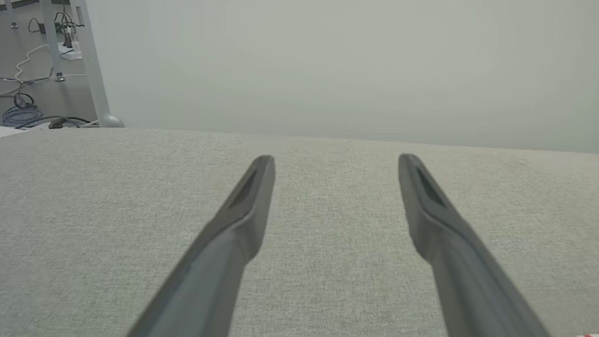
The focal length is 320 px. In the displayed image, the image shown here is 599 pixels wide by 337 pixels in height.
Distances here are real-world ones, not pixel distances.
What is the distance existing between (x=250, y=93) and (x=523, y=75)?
22.36 inches

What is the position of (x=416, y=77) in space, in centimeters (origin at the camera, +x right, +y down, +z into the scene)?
(23.8, -18.7, 60.9)

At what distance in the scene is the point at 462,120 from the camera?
0.665 metres

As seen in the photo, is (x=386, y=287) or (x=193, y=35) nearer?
(x=386, y=287)

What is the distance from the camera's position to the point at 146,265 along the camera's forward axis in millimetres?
246

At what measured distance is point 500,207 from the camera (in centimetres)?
32.5

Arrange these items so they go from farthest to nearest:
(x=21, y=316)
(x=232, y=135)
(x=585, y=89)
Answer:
(x=585, y=89), (x=232, y=135), (x=21, y=316)

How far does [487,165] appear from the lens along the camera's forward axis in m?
0.404

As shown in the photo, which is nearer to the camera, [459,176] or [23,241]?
[23,241]

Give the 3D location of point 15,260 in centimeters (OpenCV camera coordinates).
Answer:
(-21.0, 6.8, 24.5)

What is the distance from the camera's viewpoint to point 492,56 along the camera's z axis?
1.895 feet

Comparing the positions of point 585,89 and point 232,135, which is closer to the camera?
point 232,135

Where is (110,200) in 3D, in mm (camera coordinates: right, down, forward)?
(-172, 29, 300)

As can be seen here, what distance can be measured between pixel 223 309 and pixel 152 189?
0.898ft

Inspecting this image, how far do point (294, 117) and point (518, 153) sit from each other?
42.1 centimetres

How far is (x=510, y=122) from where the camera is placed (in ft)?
2.188

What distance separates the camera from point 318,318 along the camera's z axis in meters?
0.220

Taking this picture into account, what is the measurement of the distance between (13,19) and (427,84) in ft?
9.332

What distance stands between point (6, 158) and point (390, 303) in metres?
0.424

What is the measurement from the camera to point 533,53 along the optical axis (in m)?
0.570

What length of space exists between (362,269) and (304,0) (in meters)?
0.469

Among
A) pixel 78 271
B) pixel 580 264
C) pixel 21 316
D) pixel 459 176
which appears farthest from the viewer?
pixel 459 176

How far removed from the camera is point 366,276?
24.7 centimetres
